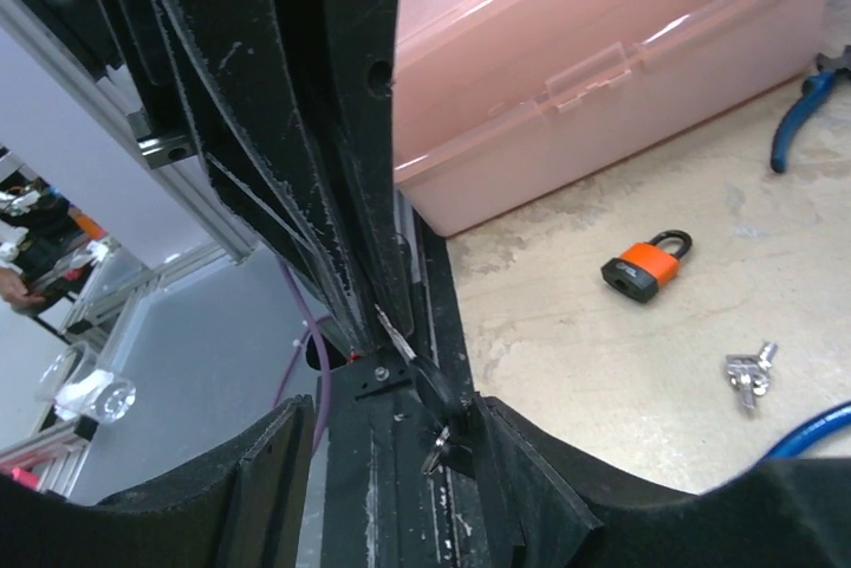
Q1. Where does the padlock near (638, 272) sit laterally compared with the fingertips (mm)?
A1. right: 197 millimeters

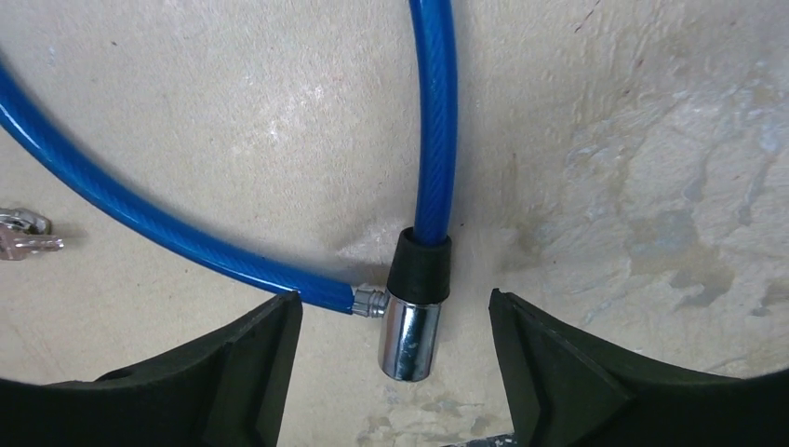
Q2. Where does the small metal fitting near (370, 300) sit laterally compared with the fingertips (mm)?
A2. left: 10 millimeters

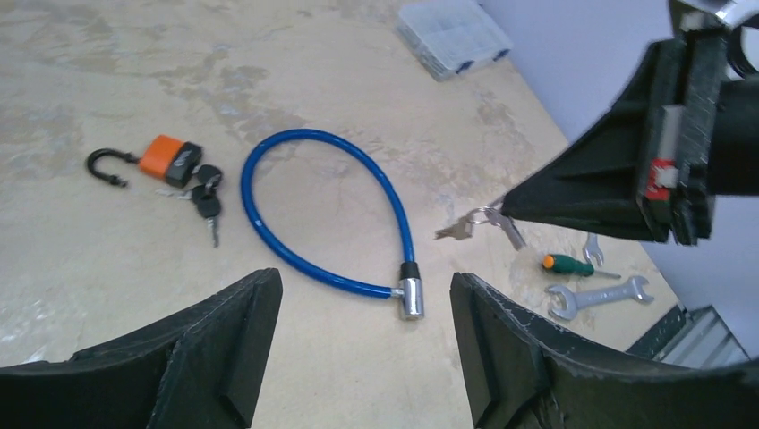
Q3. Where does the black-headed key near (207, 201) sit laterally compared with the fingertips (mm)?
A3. left: 163 millimeters

